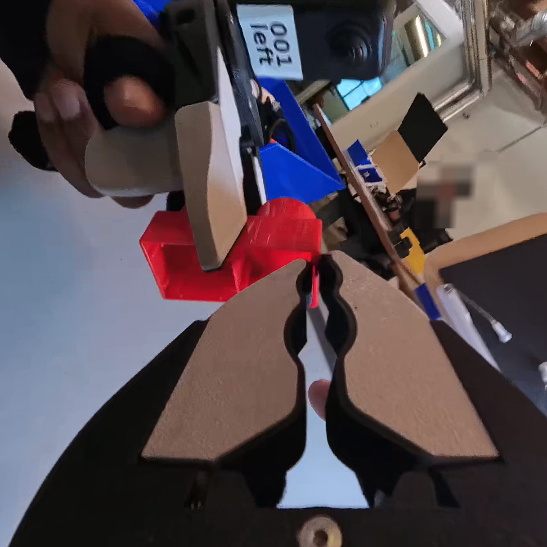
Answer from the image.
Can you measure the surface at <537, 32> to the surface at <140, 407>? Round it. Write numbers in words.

four hundred sixty-seven centimetres

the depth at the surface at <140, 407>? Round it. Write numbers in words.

eight centimetres

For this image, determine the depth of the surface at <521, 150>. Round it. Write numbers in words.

four hundred thirty centimetres

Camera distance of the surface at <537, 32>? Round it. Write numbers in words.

three hundred twenty-one centimetres

